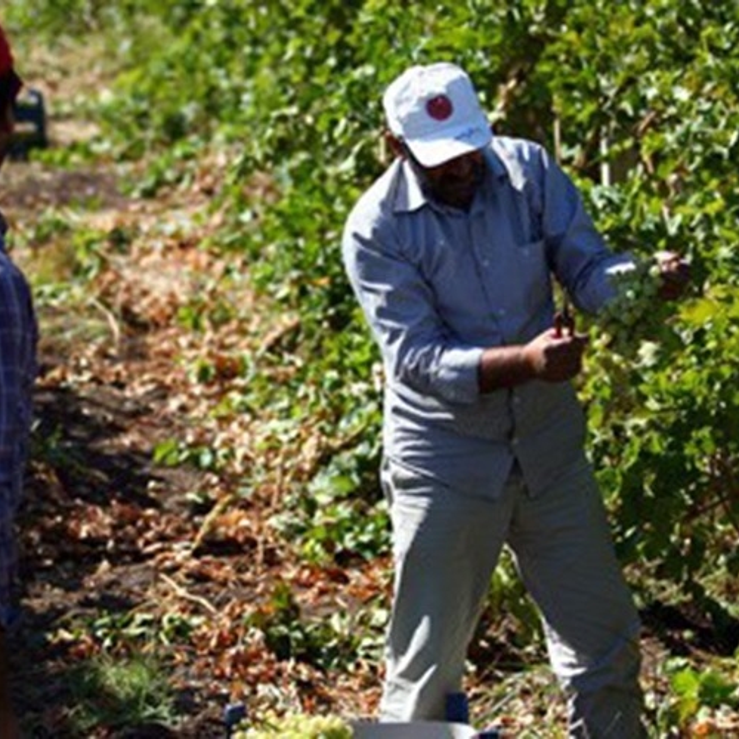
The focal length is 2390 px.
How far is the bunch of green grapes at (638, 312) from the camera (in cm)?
475.4
